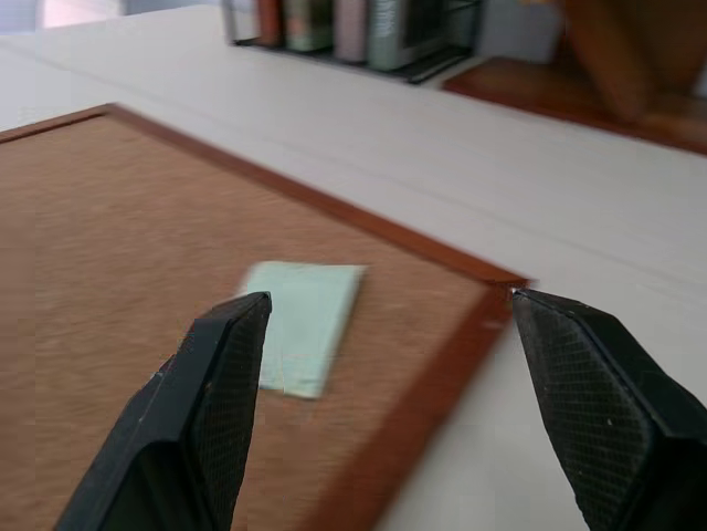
### How far are point (x=70, y=199) and point (x=399, y=300) from each other?
[a] 0.39 meters
[b] 0.22 meters
[c] 0.12 meters
[d] 0.71 meters
b

### How far are point (x=633, y=385) and point (x=118, y=314) from each other?
[a] 0.35 meters
[b] 0.11 meters
[c] 0.19 meters
[d] 0.06 meters
c

### How far are point (x=19, y=289) and point (x=63, y=257) from each other?
[a] 0.05 meters
[b] 0.03 meters
b

### For this image, determine the depth of point (x=399, y=300).
[a] 0.13 meters
[b] 0.21 meters
[c] 0.09 meters
b

### What's the depth of point (x=118, y=314) in this frame?
[a] 0.38 meters
[b] 0.19 meters
b

### Is point (x=633, y=385) more in the foreground than point (x=70, y=199)?
[a] No
[b] Yes
b

